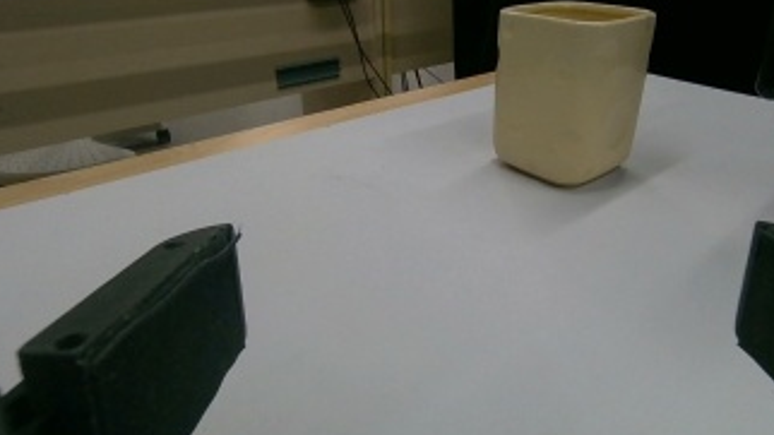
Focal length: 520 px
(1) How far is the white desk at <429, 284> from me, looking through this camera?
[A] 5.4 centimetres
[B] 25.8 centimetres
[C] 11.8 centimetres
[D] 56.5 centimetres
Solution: [B]
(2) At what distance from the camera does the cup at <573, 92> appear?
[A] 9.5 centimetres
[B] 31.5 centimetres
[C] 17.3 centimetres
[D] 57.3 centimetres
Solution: [B]
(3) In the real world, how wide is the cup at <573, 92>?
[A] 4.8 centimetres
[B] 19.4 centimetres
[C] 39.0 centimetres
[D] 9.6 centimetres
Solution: [D]
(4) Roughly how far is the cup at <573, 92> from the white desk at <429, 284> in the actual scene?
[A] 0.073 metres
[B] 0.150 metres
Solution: [B]
